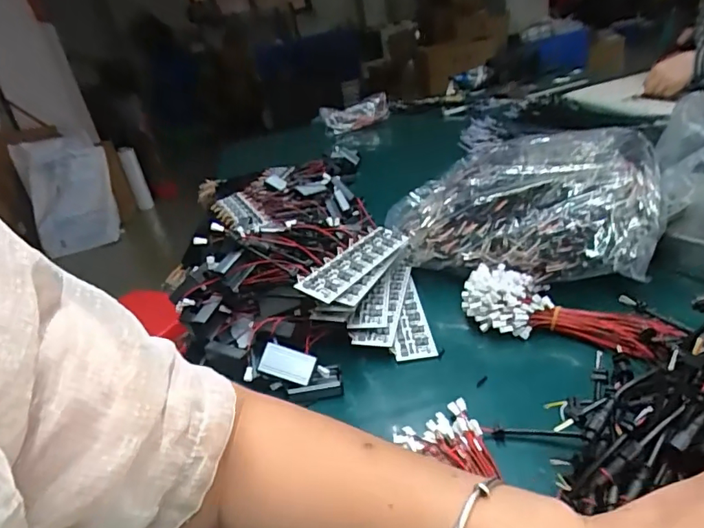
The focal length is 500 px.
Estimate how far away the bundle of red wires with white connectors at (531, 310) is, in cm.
49.0
